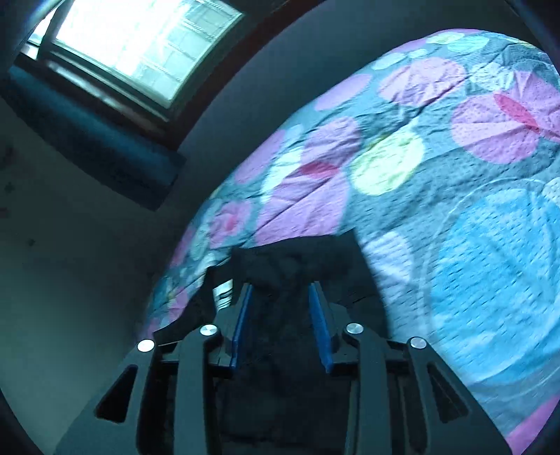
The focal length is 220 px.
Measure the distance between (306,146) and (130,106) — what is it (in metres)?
0.809

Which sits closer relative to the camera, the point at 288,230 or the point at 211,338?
the point at 211,338

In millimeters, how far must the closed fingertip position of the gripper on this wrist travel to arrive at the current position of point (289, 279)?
105

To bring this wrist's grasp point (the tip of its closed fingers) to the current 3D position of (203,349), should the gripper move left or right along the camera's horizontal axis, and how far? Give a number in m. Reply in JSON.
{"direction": "left", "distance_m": 0.028}

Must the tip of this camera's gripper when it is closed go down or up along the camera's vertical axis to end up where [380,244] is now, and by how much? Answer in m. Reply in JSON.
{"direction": "up", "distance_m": 0.030}

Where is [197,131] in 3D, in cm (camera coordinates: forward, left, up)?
(64.6, 29.4, 36.8)

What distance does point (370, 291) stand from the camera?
0.530ft

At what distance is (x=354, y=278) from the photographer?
0.180 metres

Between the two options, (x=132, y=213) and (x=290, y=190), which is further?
(x=132, y=213)

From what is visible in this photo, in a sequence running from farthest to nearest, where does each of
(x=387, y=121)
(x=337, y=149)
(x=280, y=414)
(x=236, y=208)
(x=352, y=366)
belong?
(x=236, y=208) > (x=337, y=149) > (x=387, y=121) > (x=280, y=414) > (x=352, y=366)

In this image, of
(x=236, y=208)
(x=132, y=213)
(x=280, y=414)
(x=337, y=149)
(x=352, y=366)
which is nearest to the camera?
(x=352, y=366)

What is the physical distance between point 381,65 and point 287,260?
0.427m

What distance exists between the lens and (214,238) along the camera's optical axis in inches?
18.55

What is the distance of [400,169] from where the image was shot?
0.197m

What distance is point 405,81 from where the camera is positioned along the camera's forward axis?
23.1cm

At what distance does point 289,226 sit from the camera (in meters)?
0.297

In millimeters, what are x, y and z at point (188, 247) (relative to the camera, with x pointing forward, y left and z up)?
(598, 279, -32)

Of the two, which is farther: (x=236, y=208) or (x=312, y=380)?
(x=236, y=208)

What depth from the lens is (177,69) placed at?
581 millimetres

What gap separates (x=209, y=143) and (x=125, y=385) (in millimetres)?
771

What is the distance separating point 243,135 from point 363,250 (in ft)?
2.073

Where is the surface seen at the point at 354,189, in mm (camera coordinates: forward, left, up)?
(236, -84, 55)

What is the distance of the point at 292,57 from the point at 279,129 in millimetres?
267

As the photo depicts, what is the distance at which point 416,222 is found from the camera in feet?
0.537

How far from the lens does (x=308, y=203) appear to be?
0.942ft

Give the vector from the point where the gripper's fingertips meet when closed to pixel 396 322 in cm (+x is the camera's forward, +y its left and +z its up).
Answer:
(1.0, -8.7, -2.9)

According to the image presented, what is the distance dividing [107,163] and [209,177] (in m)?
0.419
